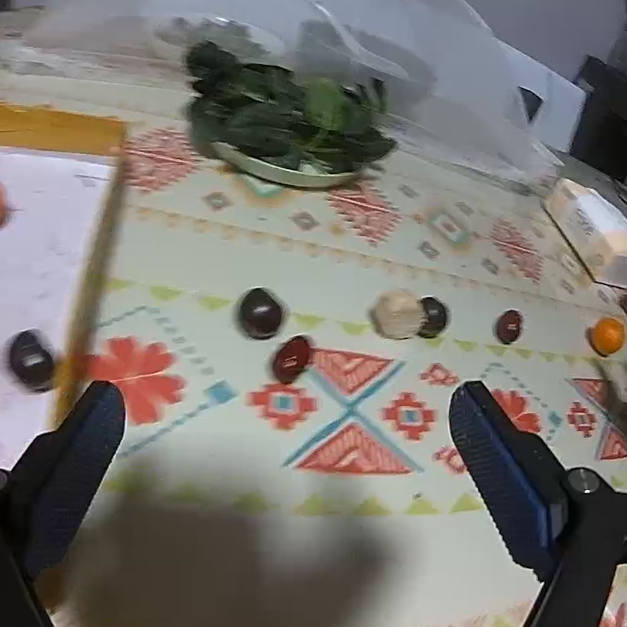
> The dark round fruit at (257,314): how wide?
29 mm
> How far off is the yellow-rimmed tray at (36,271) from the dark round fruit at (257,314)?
138 mm
